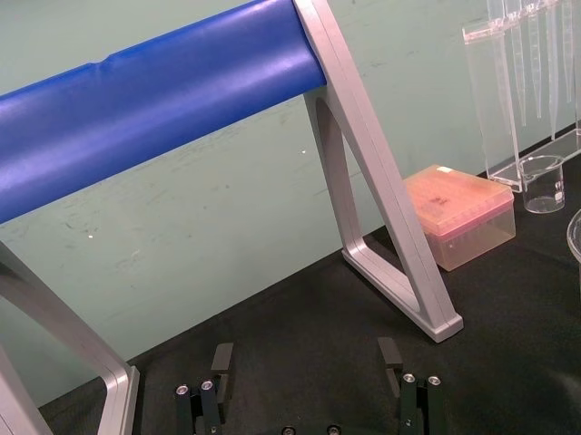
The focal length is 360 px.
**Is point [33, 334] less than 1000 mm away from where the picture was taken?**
Yes

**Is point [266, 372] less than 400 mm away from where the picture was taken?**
Yes

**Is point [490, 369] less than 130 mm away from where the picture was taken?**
No

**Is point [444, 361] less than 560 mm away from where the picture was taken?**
Yes

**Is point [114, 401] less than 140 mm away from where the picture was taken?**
No

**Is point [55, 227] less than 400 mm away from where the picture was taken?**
No

